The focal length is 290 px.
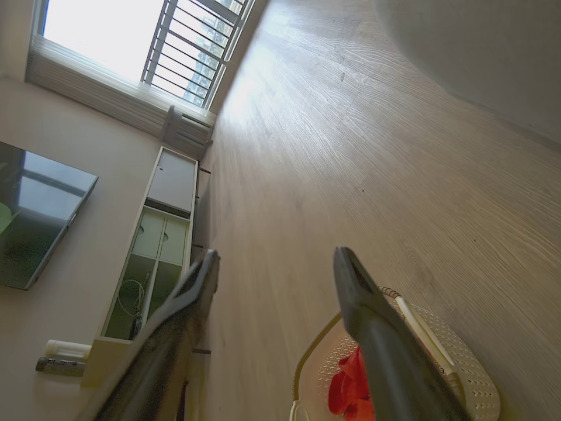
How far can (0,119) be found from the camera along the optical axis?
2437 millimetres

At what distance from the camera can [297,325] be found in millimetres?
845

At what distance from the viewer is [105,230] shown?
2054 millimetres

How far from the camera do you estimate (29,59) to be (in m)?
3.022

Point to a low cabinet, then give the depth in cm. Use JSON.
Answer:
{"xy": [158, 246], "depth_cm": 168.4}

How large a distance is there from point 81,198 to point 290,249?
1.835 m

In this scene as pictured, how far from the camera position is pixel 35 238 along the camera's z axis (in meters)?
1.637

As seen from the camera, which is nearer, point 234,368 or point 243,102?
point 234,368

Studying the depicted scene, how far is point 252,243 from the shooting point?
4.402 feet

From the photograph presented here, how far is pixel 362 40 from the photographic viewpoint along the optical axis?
1021 mm

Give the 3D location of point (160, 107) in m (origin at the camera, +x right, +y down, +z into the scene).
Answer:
(-1.423, -1.223, 3.368)

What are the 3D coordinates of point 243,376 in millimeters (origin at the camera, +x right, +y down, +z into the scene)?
(-131, 599, 1033)

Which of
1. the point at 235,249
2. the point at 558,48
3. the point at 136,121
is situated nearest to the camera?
the point at 558,48

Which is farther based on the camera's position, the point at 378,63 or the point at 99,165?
the point at 99,165

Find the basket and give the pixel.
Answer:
(461,362)

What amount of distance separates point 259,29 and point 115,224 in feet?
7.806

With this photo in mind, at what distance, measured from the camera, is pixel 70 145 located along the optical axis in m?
2.608

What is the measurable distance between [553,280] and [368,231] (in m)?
0.366

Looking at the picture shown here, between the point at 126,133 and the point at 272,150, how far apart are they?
254.1 centimetres
